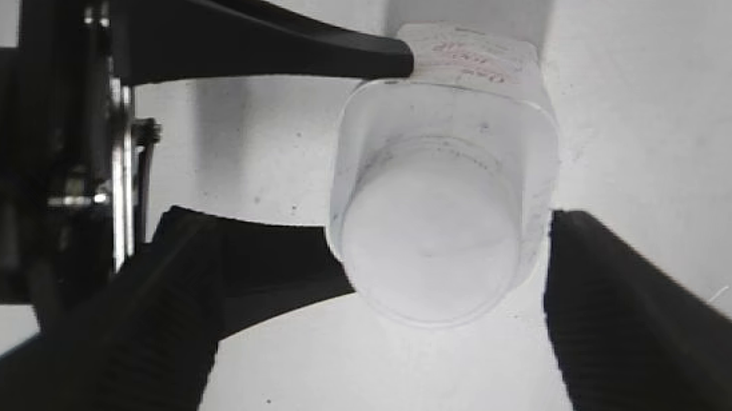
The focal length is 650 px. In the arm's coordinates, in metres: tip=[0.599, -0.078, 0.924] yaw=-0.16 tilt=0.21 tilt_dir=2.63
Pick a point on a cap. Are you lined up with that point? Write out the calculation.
Cap: at (428, 222)
Going straight down, the gripper lands at: (397, 225)
Offset right in the image ≈ 0.006 m
Offset up in the image ≈ 0.002 m
Image right, in the arm's axes = (cos(yaw), sin(yaw)) = (cos(-0.16), sin(-0.16)) = (0.987, -0.159)
Image up, in the arm's axes = (-sin(yaw), cos(yaw)) = (0.159, 0.987)
Move = offset right × image right + offset up × image up = 0.006 × (0.987, -0.159) + 0.002 × (0.159, 0.987) = (0.006, 0.001) m
Goal = tip + move = (0.599, -0.078) + (0.006, 0.001) = (0.605, -0.077) m
Length of the move = √(0.006² + 0.001²) = 0.006 m
Lined up (within 0.02 m)? 0.006 < 0.02, so yes
